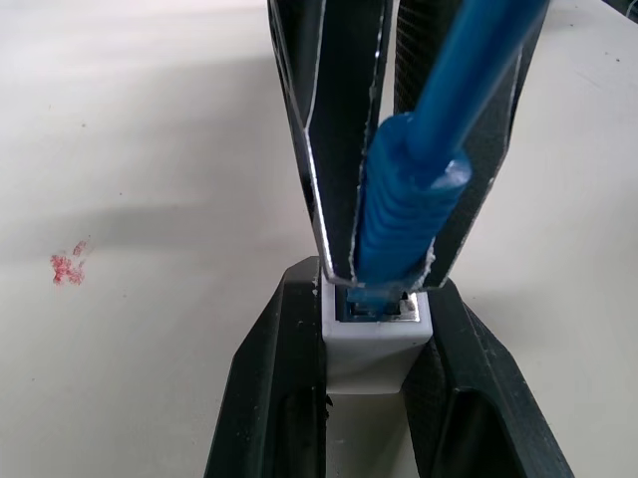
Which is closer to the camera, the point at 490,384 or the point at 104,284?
the point at 490,384

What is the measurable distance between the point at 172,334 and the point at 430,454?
0.067m

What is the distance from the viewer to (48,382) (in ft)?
0.307

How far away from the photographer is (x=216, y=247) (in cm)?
11.6

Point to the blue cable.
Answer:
(414, 199)

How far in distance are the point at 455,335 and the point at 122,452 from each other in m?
0.074

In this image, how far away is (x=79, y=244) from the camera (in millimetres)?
118

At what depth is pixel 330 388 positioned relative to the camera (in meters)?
0.079

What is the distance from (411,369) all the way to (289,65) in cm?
5.8

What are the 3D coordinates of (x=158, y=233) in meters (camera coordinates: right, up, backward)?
(-0.049, 0.002, -0.119)

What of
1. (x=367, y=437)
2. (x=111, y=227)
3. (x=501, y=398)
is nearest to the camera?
(x=501, y=398)

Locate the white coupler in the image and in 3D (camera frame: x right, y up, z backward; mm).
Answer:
[374, 334], at (9, -16, -66)

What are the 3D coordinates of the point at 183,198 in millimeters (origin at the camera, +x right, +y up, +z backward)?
(-44, 13, -128)

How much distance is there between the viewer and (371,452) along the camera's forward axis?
0.082m

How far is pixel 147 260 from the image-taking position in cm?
11.4

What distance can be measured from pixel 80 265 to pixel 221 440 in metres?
0.083

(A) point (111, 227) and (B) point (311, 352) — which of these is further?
(A) point (111, 227)

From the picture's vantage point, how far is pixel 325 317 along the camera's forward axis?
0.222 ft

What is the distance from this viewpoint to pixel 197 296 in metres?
0.107
